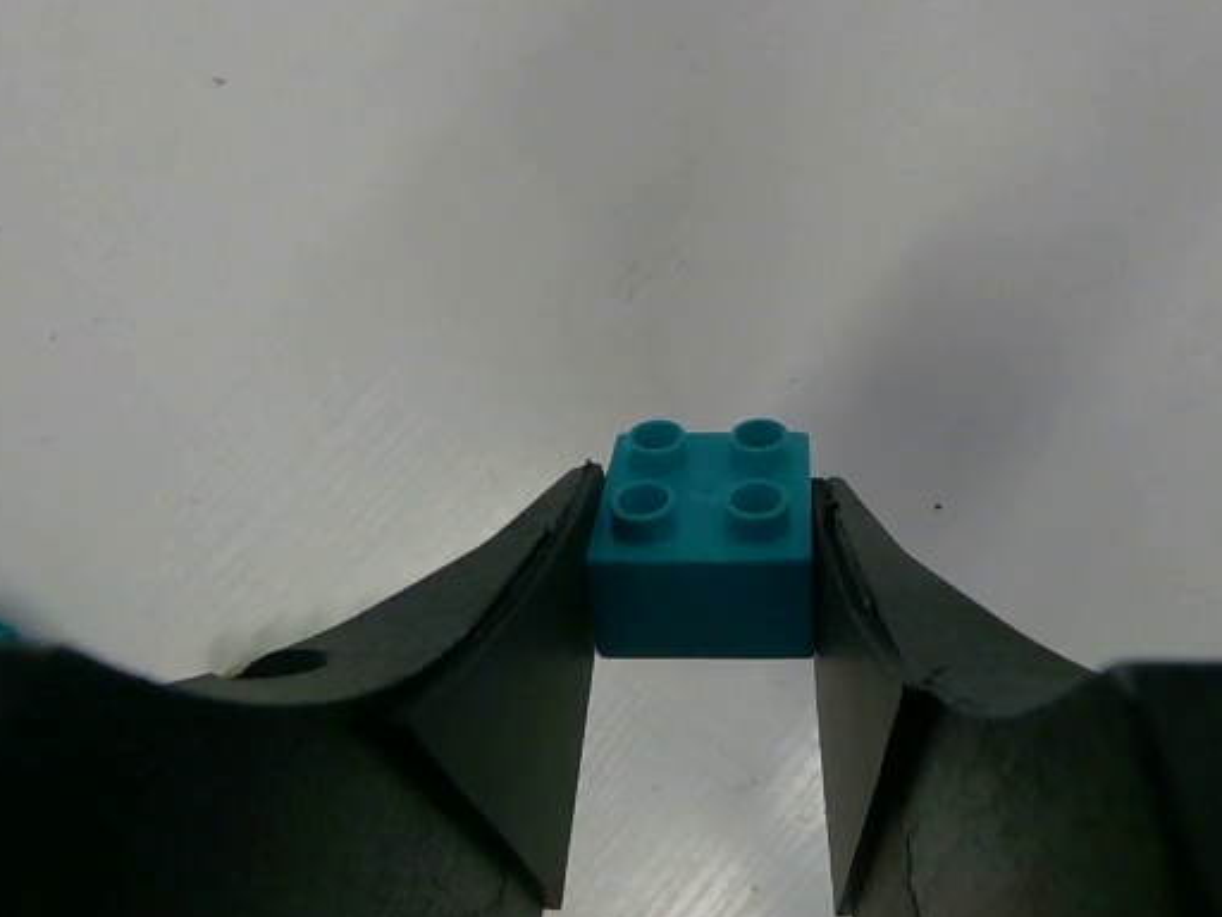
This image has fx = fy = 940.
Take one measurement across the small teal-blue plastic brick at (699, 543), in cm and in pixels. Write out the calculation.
Real size ≈ 3.4 cm
Endpoints: (699, 433), (699, 655)
Apparent size = 655 - 433 = 222 px
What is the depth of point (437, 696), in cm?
6.6
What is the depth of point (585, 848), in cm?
31.7
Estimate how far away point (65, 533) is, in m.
0.32
